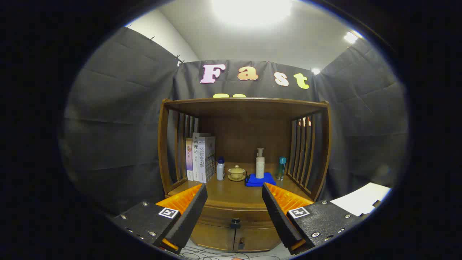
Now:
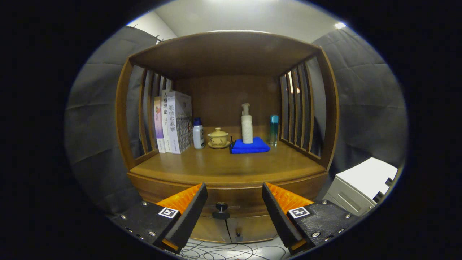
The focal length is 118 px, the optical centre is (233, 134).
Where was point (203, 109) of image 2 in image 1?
[225, 148]
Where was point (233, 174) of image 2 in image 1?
[246, 204]
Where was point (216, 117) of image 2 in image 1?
[236, 154]
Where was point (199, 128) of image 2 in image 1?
[222, 165]
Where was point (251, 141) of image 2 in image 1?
[262, 177]
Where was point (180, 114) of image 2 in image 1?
[208, 154]
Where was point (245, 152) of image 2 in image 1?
[257, 185]
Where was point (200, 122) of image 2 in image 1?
[223, 161]
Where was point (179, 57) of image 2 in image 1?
[209, 109]
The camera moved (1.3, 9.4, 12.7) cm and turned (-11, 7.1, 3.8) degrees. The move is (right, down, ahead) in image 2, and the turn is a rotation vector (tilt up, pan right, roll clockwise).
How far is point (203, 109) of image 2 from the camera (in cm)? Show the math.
Match in image 1: (225, 148)
Lens distortion: too large to triangulate
Depth ~ 52.1 cm
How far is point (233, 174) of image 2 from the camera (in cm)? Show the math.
Match in image 1: (246, 204)
Lens distortion: too large to triangulate
Depth ~ 25.3 cm
